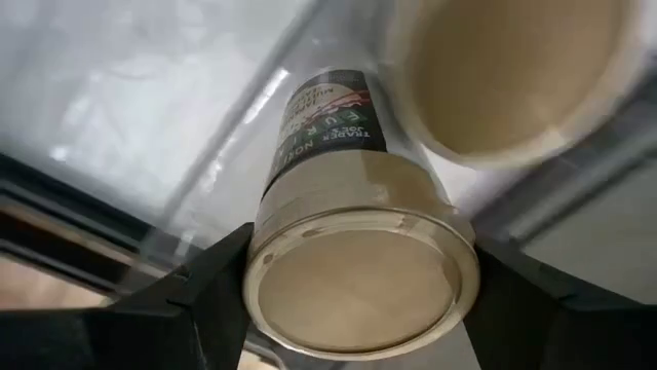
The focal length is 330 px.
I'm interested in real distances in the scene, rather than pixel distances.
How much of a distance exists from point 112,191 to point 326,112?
0.651 feet

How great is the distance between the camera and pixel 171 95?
200 mm

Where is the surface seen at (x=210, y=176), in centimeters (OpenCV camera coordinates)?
(-8.0, -0.6, 23.2)

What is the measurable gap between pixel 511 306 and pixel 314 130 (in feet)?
0.23

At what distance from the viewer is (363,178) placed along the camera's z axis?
81 millimetres

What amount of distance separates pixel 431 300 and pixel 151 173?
0.21 m

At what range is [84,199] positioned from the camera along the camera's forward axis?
23.6 cm

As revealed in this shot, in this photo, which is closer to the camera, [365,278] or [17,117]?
[365,278]

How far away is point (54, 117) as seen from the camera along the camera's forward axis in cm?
20.2

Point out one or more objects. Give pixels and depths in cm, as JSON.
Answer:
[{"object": "tan-lidded jar", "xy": [353, 256], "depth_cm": 7.9}]

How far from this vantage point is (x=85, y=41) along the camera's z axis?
0.593 ft

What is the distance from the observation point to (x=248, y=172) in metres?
0.23

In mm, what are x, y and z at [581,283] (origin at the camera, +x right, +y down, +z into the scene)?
(52, 20, 67)

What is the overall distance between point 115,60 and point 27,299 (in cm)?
22.5

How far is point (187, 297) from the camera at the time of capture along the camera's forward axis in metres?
0.06

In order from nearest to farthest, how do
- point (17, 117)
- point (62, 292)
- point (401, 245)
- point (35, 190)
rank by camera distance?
point (401, 245)
point (17, 117)
point (35, 190)
point (62, 292)

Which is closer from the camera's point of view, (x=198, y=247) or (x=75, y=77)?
(x=75, y=77)

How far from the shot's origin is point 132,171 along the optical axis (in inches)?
8.93
